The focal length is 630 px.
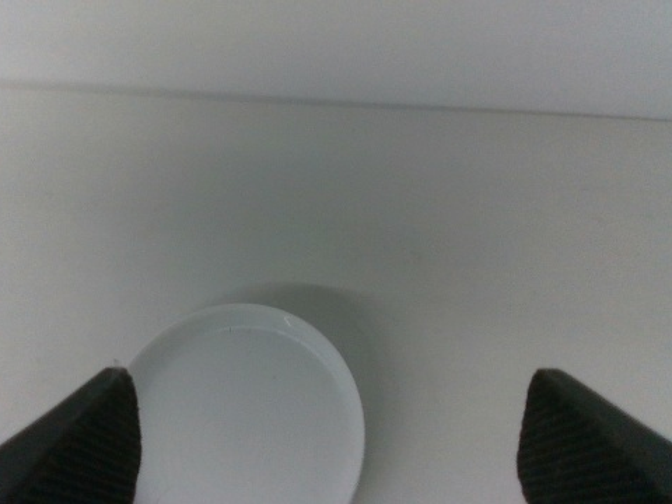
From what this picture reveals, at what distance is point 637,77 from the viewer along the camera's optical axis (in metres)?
0.479

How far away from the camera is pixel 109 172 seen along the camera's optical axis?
55.1 cm

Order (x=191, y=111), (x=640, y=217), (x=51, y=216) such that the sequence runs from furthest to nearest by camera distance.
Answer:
1. (x=191, y=111)
2. (x=51, y=216)
3. (x=640, y=217)

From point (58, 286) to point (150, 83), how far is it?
0.208 metres

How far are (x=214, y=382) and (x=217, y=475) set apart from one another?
0.063 metres

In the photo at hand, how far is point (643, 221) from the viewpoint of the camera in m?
0.470

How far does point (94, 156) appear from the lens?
22.09 inches

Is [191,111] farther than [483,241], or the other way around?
[191,111]

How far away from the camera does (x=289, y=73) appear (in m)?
0.535

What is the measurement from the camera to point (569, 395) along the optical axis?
0.108 m

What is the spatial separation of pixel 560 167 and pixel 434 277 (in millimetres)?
132

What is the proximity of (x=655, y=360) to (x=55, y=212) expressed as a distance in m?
0.475

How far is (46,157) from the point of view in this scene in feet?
1.861

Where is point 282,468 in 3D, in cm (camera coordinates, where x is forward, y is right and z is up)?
(41.4, -3.5, -14.2)

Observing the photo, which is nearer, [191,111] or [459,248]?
[459,248]

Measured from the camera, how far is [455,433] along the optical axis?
41.5 cm

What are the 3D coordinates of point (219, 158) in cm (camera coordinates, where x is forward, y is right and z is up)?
(54.3, -10.1, 8.1)

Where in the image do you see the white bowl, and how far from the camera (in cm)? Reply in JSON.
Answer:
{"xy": [245, 406], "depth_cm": 43.5}
